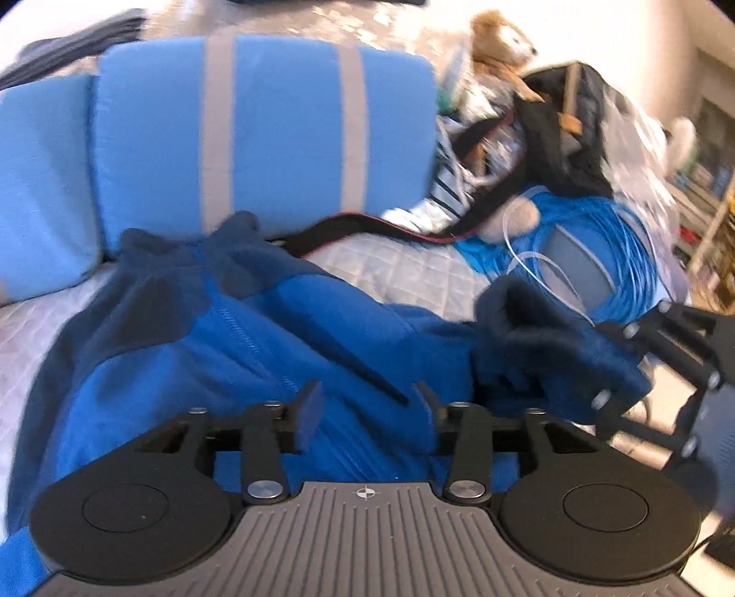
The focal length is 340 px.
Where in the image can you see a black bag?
(565,133)

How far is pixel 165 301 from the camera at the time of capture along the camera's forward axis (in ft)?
1.057

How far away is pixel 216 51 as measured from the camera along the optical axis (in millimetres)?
348

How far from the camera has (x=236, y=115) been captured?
39.6cm

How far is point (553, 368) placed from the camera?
0.153 metres

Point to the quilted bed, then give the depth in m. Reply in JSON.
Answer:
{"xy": [404, 271], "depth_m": 0.514}

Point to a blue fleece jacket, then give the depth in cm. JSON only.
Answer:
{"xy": [239, 367], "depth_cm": 31.1}

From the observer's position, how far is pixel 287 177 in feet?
1.539

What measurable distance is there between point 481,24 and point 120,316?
3.262 ft

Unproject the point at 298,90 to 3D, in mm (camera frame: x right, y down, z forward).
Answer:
(-94, -317, 421)

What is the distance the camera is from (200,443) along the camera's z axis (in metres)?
0.071

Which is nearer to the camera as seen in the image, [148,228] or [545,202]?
[148,228]

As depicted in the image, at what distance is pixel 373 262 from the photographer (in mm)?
509

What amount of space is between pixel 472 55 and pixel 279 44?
1.921 ft

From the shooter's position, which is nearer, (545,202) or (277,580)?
(277,580)

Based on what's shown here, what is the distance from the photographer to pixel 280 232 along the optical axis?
1.660 feet

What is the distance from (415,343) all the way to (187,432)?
23.7cm

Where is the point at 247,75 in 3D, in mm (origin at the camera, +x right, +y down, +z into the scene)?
(-162, -325, 379)

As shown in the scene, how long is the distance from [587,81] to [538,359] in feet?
3.409

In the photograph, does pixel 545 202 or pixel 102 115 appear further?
pixel 545 202

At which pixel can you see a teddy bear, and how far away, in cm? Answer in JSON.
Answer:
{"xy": [500, 41], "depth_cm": 63.8}

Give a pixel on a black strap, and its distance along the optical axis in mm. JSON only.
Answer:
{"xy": [348, 229], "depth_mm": 540}
